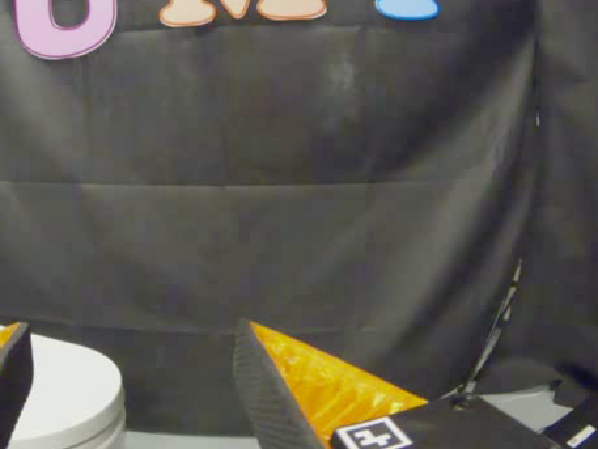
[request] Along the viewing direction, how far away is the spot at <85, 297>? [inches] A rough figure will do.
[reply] It's about 34 inches away.
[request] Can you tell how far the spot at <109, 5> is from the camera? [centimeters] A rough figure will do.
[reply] It's 70 centimeters away.
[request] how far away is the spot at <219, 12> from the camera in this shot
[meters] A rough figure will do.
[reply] The spot at <219, 12> sits about 0.74 meters away.
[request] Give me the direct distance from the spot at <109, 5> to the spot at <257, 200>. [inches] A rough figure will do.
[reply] ~22 inches
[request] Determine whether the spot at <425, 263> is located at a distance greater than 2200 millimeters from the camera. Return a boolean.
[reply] False
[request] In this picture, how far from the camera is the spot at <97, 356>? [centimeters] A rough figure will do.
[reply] Depth: 57 centimeters.
